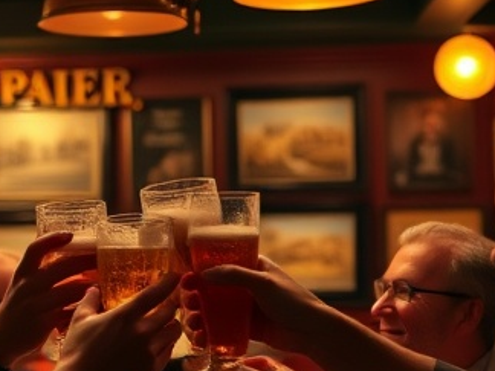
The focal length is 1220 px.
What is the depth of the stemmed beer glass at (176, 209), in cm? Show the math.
Opposite edges: (164, 181), (193, 352)
Physical size ~ 25.1 cm
Apparent size = sqrt((193 - 164)**2 + (352 - 181)**2) = 173 px
Distance = focal length * physical size / apparent size = 1220 * 25.1 / 173 = 177.0 cm
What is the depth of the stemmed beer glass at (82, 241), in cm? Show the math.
Opposite edges: (56, 201), (56, 359)
Physical size ~ 24.0 cm
Apparent size = 359 - 201 = 158 px
Distance = focal length * physical size / apparent size = 1220 * 24.0 / 158 = 185.3 cm
